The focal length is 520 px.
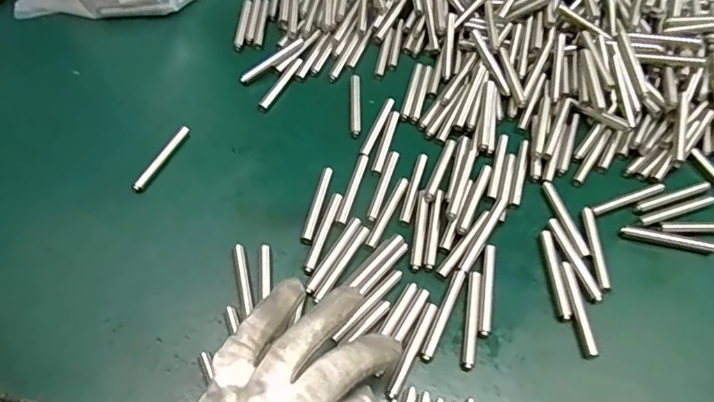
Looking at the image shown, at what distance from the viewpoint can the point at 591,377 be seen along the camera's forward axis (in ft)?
0.975

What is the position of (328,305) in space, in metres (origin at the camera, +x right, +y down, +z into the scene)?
(-0.015, 0.052, 0.263)

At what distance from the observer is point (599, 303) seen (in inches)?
12.49

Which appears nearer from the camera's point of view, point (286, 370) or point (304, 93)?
point (286, 370)

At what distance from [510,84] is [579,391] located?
22.7 cm

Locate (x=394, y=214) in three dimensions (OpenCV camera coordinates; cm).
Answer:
(2.5, 0.9, 34.5)

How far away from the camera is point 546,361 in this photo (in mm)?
298

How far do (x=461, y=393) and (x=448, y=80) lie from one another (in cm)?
23.8

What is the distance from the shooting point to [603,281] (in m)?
0.319

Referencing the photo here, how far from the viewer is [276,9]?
459mm

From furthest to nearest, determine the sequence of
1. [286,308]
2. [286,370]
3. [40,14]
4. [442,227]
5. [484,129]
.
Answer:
[40,14] → [484,129] → [442,227] → [286,308] → [286,370]

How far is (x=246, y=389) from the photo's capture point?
0.787 ft

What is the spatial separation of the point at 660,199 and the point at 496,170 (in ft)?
0.369

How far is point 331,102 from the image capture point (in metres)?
0.406

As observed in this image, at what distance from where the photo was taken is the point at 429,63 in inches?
16.86

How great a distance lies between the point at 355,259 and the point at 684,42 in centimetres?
31.1

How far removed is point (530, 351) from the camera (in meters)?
0.301

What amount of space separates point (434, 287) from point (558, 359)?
3.17 inches

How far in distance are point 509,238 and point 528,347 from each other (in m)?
0.070

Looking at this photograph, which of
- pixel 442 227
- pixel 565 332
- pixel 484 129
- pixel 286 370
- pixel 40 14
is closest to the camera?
pixel 286 370

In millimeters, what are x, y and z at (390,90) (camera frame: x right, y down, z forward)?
(26, -87, 411)

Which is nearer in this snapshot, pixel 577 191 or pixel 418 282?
pixel 418 282

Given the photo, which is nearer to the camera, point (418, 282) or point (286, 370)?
point (286, 370)
